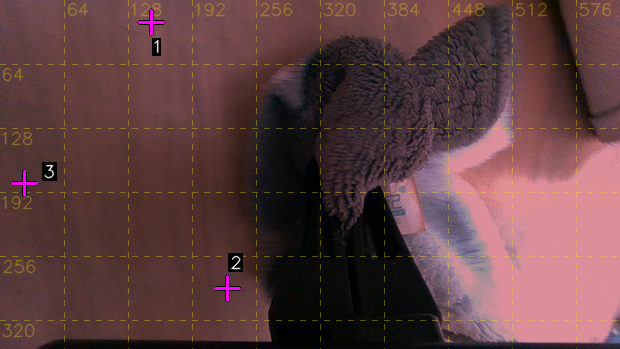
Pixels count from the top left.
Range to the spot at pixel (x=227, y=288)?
129 mm
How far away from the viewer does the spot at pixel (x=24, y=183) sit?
88 mm
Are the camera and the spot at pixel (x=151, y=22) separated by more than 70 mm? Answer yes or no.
yes
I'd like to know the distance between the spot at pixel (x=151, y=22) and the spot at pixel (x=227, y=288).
101 mm
